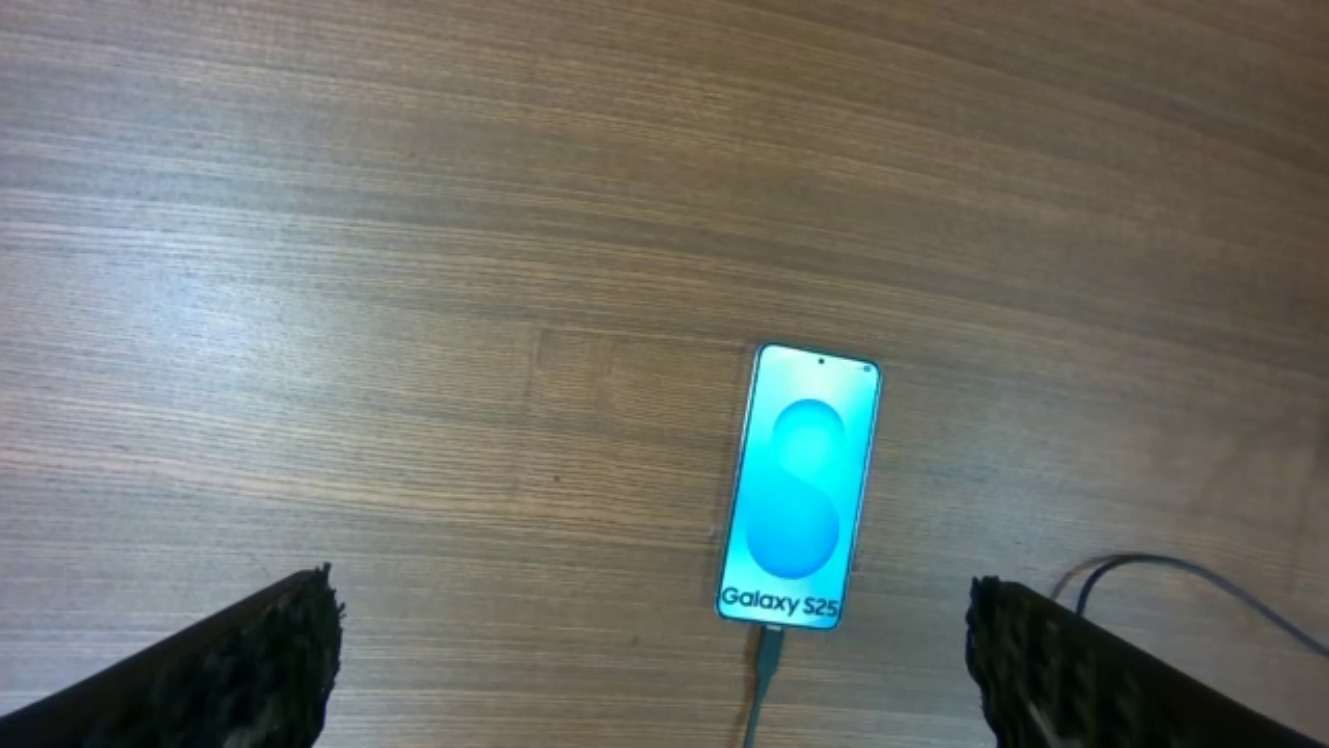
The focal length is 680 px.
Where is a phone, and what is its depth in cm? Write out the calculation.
Pixel: (815, 395)
Edge pixels: (775, 624), (821, 354)
Span in pixels = sqrt((821 - 775)^2 + (624 - 354)^2) = 274 px
True span: about 14.4 cm
Depth = focal length * true span / span in pixels = 680 * 14.4 / 274 = 35.7 cm
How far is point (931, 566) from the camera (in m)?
0.376
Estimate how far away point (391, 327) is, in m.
0.329
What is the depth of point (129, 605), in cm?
30.9
